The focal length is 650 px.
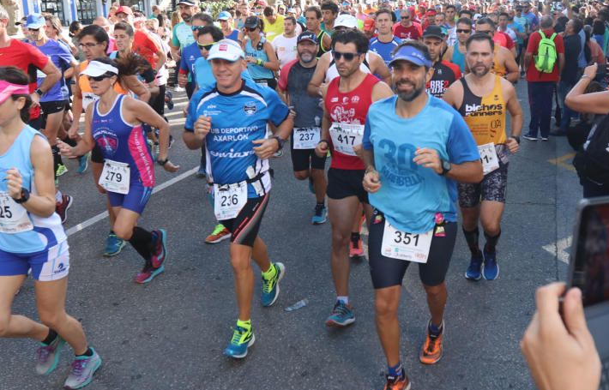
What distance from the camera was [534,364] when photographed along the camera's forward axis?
1.16 m

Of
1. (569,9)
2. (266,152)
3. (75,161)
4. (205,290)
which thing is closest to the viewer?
(266,152)

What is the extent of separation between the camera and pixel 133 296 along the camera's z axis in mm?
5311

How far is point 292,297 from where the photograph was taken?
5.15m

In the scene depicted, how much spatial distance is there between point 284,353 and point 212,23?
503cm

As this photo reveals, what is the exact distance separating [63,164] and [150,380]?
6.37 metres

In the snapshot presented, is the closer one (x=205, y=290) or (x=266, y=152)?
(x=266, y=152)

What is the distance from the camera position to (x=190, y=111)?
4.61 meters

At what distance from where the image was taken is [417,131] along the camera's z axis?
3529mm

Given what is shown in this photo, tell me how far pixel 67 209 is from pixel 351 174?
13.6 ft

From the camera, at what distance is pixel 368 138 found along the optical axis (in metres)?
3.81

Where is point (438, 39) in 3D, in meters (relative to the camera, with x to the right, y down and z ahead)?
(1.39, -1.61, 6.66)

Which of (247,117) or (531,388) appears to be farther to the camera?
(247,117)

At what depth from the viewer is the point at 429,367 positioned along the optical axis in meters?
4.03

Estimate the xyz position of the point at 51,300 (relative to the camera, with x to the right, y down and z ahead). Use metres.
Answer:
(-1.43, 0.60, 3.79)

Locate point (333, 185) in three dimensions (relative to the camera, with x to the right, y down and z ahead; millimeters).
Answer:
(211, -68, 4743)

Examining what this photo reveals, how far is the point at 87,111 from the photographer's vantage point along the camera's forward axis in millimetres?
5610

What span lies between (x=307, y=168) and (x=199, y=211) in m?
1.51

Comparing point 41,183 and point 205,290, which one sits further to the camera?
point 205,290

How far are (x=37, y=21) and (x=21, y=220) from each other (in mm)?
5855

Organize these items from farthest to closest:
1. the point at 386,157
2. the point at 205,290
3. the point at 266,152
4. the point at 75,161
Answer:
1. the point at 75,161
2. the point at 205,290
3. the point at 266,152
4. the point at 386,157

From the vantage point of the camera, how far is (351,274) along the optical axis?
217 inches

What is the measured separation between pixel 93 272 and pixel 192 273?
88 centimetres
